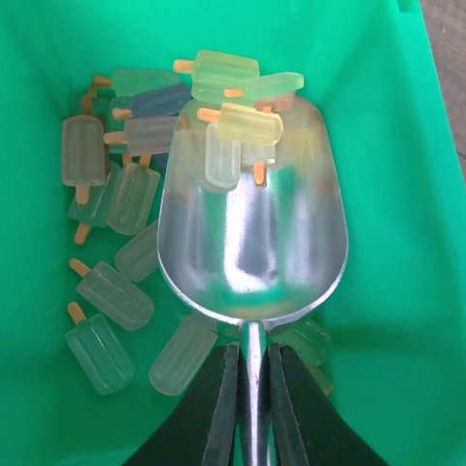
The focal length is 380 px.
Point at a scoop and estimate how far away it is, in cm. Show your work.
Pixel: (252, 254)
Edge pixels: (185, 301), (344, 266)
Size in pixels = √((344 - 185)² + (301 - 266)²) = 163 px
Real size ≈ 4.8 cm
Distance = focal length × real size / size in pixels = 380 × 4.8 / 163 = 11.2 cm
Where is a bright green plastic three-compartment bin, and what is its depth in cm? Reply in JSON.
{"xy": [420, 369], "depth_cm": 9.7}
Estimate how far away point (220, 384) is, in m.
0.071
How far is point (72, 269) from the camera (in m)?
0.137
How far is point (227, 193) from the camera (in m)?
0.127
